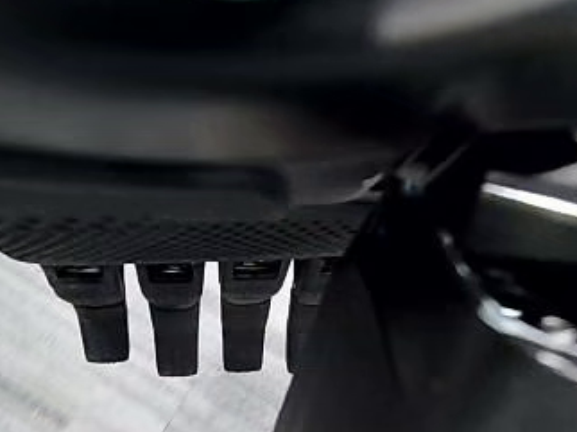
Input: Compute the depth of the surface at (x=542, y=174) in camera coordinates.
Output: 2.4 in or so.
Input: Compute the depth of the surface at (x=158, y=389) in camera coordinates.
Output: 23.7 in or so.
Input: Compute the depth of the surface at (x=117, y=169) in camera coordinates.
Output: 2.4 in or so.
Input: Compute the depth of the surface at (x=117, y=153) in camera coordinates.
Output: 2.4 in or so.
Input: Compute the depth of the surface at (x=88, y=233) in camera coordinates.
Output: 3.4 in or so.
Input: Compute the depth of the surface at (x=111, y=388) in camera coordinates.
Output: 23.2 in or so.
